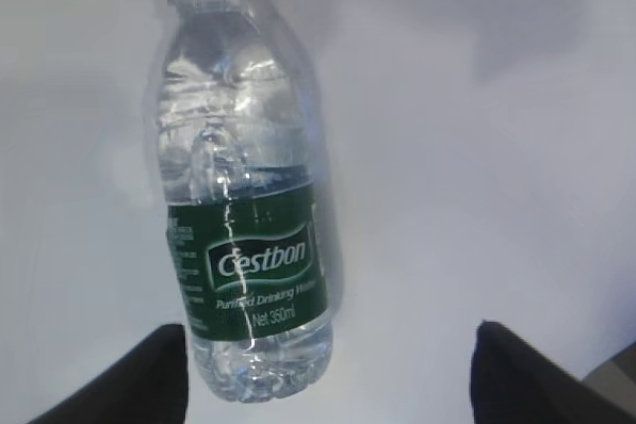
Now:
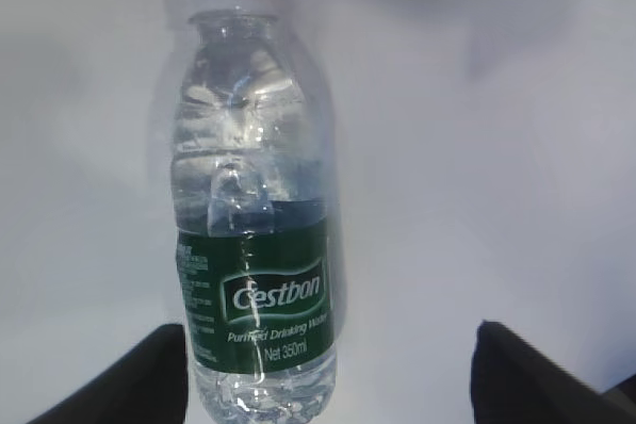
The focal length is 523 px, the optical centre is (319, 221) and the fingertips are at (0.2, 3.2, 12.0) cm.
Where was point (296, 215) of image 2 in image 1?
[278, 181]
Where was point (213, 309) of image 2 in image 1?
[201, 278]
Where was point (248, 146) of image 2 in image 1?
[227, 115]
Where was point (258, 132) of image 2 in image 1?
[237, 102]
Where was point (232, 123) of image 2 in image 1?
[212, 94]
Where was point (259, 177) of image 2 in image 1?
[239, 145]
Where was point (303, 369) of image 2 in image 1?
[293, 334]
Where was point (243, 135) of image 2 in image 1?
[222, 105]
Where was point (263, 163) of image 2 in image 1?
[243, 131]
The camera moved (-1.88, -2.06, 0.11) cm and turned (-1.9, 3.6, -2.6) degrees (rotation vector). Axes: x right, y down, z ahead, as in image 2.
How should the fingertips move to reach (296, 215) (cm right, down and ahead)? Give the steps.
Same point in image 1: (278, 181)
Lens distortion: small
With the camera's turn undone = (278, 181) rotated by (1.9, -3.6, 2.6) degrees = (247, 161)
Parallax in y = 161 - 215 = -54 px
Pixels from centre = 161 - 221 = -60 px
Depth = (focal length * move down - pixels from centre * move ahead) / parallax = (523 * (-2.06) - (-60) * 0.11) / (-54) = (-1077.38 - (-6.6)) / (-54) = -1070.78 / (-54) = 19.8 cm
Right of the camera = (x - centre x) * depth / focal length = (296 - 319) * 19.8 / 523 = -0.9 cm
Down from the camera = (y - centre y) * depth / focal length = (215 - 221) * 19.8 / 523 = -0.2 cm
Offset = (right, down, depth) - fingertips = (-0.9, -0.2, 19.8) - (0.2, 3.2, 12.0) = (-1.1, -3.4, 7.8) cm
Would the fingertips close on that exact spot? no
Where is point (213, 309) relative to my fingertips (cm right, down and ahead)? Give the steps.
Same point in image 1: (201, 278)
Lens distortion: small
With the camera's turn undone = (201, 278) rotated by (1.9, -3.6, 2.6) degrees = (164, 255)
Parallax in y = 255 - 309 = -54 px
Pixels from centre = 255 - 221 = 34 px
Depth = (focal length * move down - pixels from centre * move ahead) / parallax = (523 * (-2.06) - 34 * 0.11) / (-54) = (-1077.38 - 3.74) / (-54) = -1081.12 / (-54) = 20.0 cm
Right of the camera = (x - centre x) * depth / focal length = (213 - 319) * 20.0 / 523 = -4.1 cm
Down from the camera = (y - centre y) * depth / focal length = (309 - 221) * 20.0 / 523 = 3.4 cm
Offset = (right, down, depth) - fingertips = (-4.1, 3.4, 20.0) - (0.2, 3.2, 12.0) = (-4.3, 0.2, 8.0) cm
Would the fingertips close on that exact spot? no
